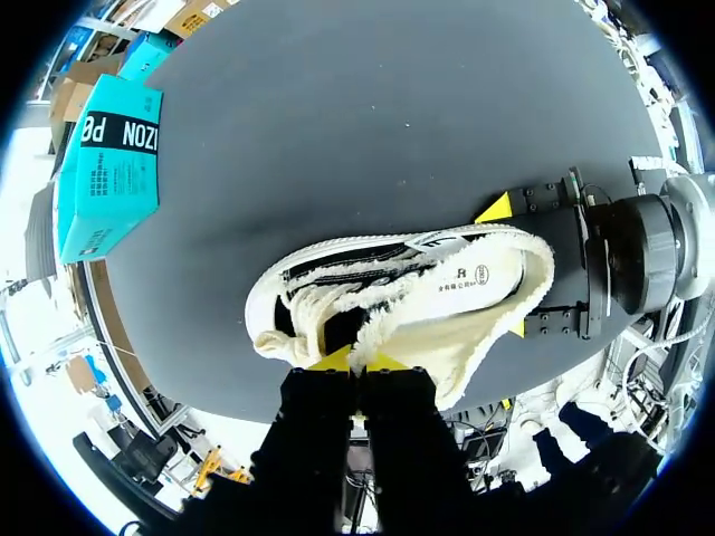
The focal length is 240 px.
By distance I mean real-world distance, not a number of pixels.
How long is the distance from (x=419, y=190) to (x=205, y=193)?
0.770 ft

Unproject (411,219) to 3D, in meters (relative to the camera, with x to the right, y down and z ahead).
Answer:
(0.044, -0.037, 0.193)

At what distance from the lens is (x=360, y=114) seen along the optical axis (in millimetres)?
183

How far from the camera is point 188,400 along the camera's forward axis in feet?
1.03

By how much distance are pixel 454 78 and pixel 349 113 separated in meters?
0.11

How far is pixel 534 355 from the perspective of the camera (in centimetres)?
19.3

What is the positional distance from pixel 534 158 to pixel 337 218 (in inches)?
7.79

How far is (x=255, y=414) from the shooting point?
275 mm

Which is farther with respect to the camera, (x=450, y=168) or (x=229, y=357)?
(x=229, y=357)

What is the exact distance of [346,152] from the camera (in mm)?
192

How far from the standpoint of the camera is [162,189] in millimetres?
238

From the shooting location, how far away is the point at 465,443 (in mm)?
692

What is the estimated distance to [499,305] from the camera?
166 mm

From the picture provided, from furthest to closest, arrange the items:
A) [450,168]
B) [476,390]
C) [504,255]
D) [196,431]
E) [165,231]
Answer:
[196,431], [165,231], [476,390], [450,168], [504,255]

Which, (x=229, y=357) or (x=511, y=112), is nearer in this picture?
(x=511, y=112)

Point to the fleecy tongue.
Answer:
[369,336]

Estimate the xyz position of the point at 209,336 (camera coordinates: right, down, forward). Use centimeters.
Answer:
(-20.2, 9.9, 26.0)

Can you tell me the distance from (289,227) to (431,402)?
0.619 feet
